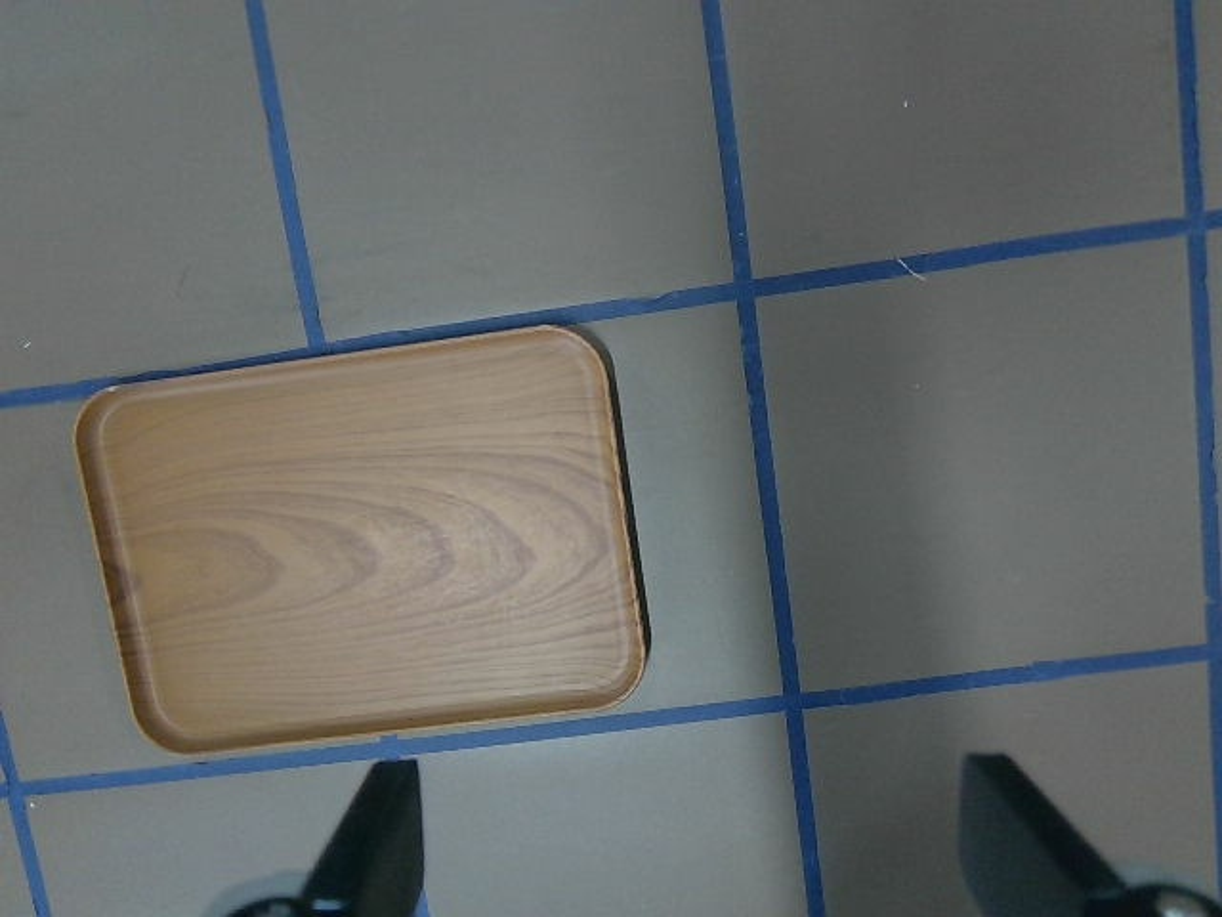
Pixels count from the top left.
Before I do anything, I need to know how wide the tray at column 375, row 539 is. 0.224 m
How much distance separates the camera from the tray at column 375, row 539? 0.518 m
